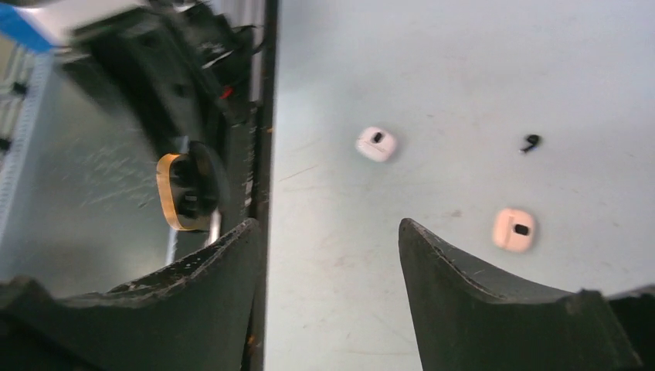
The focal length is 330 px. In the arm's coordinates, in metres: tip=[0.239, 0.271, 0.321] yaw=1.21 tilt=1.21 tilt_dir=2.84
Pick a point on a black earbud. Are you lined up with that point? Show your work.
Black earbud: at (533, 138)
Going straight down, the gripper lands at: (373, 273)
Gap right in the image ≈ 0.230 m
Gap up in the image ≈ 0.175 m
Image right, in the arm's axes = (cos(yaw), sin(yaw)) = (cos(1.21), sin(1.21)) = (0.353, 0.936)
Image up, in the arm's axes = (-sin(yaw), cos(yaw)) = (-0.936, 0.353)
Move = gap right × image right + gap up × image up = 0.230 × (0.353, 0.936) + 0.175 × (-0.936, 0.353) = (-0.083, 0.277) m
Goal = tip + move = (0.239, 0.271) + (-0.083, 0.277) = (0.156, 0.548) m
Distance to move = √((-0.083)² + 0.277²) = 0.289 m
Lined up (within 0.02 m)? 0.289 ≥ 0.02, so no
